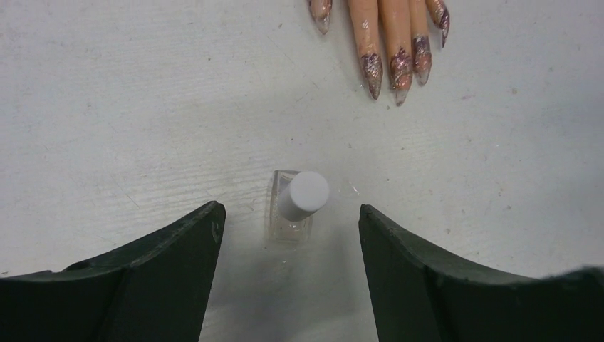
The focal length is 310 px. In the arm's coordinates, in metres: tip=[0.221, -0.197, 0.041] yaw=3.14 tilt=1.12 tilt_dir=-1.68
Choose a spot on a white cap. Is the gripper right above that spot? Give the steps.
White cap: pixel (305, 195)
Spot straight below the gripper: (289, 209)
Error right in the picture ≈ -0.001 m
Error up in the picture ≈ 0.000 m
Picture right, in the arm's axes = (cos(yaw), sin(yaw)) = (cos(3.14), sin(3.14)) = (-1.000, 0.002)
Picture up, in the arm's axes = (-sin(yaw), cos(yaw)) = (-0.002, -1.000)
Move = error right × picture right + error up × picture up = -0.001 × (-1.000, 0.002) + 0.000 × (-0.002, -1.000) = (0.001, 0.000) m
New position = tip + move = (0.221, -0.197) + (0.001, 0.000) = (0.222, -0.197) m
Distance to move = √(0.001² + 0.000²) = 0.001 m
Lined up (within 0.02 m)? 0.001 < 0.02, so yes
